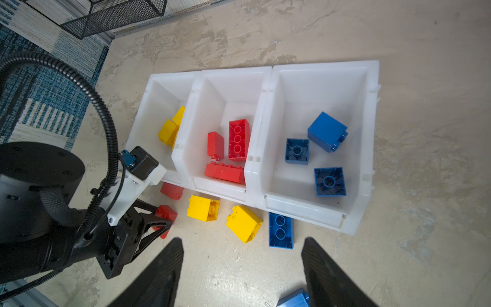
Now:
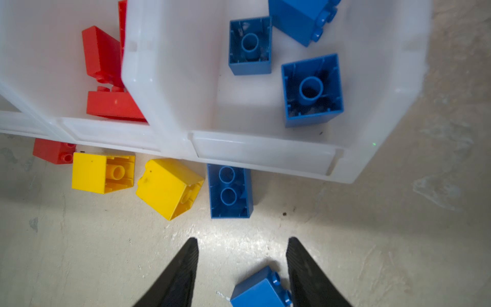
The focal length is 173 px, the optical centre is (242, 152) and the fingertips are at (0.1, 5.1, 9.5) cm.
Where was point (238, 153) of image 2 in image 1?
[289, 209]
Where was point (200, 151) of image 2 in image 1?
[267, 205]
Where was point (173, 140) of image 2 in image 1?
[255, 197]
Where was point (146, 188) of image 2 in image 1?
[232, 222]
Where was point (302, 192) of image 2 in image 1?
[326, 238]
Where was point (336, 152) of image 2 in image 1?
[343, 216]
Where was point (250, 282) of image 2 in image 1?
[289, 296]
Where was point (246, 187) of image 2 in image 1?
[291, 230]
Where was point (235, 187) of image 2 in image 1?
[284, 229]
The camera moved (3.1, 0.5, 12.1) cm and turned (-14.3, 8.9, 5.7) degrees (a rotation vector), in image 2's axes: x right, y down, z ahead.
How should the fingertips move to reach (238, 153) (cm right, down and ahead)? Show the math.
In image 1: (289, 209)
Lens distortion: small
Corrected for the turn = (289, 209) rotated by (14.3, -8.9, -5.7) degrees = (263, 160)
Parallax in x = 263 − 238 = 25 px
Pixels from centre = 263 − 242 = 21 px
Depth = (focal length × move right − pixels from centre × move ahead) / parallax = (173 × 3.1 − 21 × 12.1) / 25 = (536.3 − 254.1) / 25 = 282.2 / 25 = 11.3 cm
Right of the camera = (x − centre x) × depth / focal length = (238 − 242) × 11.3 / 173 = -0.3 cm
Down from the camera = (y − centre y) × depth / focal length = (153 − 152) × 11.3 / 173 = 0.1 cm
Offset = (right, down, depth) − fingertips = (-0.3, 0.1, 11.3) − (0.1, 5.1, 9.5) = (-0.4, -5.0, 1.8) cm
Between the fingers? no
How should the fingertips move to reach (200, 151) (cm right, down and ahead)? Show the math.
In image 1: (267, 205)
Lens distortion: small
Corrected for the turn = (267, 205) rotated by (14.3, -8.9, -5.7) degrees = (242, 159)
Parallax in x = 242 − 200 = 42 px
Pixels from centre = 242 − 242 = 0 px
Depth = (focal length × move right − pixels from centre × move ahead) / parallax = (173 × 3.1 − 0 × 12.1) / 42 = (536.3 − 0) / 42 = 536.3 / 42 = 12.8 cm
Right of the camera = (x − centre x) × depth / focal length = (200 − 242) × 12.8 / 173 = -3.1 cm
Down from the camera = (y − centre y) × depth / focal length = (151 − 152) × 12.8 / 173 = -0.1 cm
Offset = (right, down, depth) − fingertips = (-3.1, -0.1, 12.8) − (0.1, 5.1, 9.5) = (-3.2, -5.2, 3.3) cm
Between the fingers? no
